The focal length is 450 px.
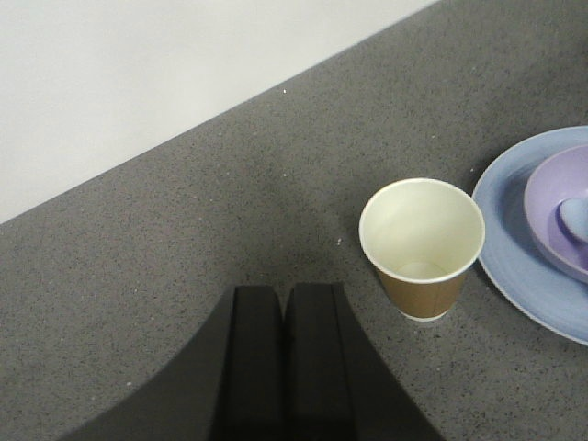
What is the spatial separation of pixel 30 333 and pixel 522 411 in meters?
0.515

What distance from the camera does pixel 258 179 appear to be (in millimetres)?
571

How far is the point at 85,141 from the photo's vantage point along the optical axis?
600 mm

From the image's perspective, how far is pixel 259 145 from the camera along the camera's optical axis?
60.2 centimetres

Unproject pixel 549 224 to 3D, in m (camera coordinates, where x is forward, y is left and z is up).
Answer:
(0.434, -0.253, -0.022)

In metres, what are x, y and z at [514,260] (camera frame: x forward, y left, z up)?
(0.427, -0.217, -0.055)

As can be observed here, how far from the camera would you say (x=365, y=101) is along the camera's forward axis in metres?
0.595

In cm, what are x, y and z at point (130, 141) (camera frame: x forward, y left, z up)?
(62.9, 21.2, 8.3)

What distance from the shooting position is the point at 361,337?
0.308 ft

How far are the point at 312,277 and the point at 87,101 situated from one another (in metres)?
0.348

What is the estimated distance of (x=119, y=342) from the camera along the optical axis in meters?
0.499

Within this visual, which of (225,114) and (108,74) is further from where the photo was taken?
(225,114)

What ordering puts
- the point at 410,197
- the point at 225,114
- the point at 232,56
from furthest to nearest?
1. the point at 225,114
2. the point at 232,56
3. the point at 410,197

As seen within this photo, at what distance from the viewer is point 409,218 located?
0.390 meters

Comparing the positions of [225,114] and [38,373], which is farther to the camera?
[225,114]

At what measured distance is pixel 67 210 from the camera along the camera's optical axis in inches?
24.76

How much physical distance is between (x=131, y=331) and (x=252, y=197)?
0.670 feet

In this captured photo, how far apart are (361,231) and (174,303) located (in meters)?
0.255

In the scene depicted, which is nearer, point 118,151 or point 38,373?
point 38,373

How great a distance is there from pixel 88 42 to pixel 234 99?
8.08 inches

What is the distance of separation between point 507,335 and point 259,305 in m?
0.371

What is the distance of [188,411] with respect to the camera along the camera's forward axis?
6.8 centimetres

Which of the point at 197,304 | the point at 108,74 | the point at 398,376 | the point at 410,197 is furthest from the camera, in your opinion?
the point at 108,74
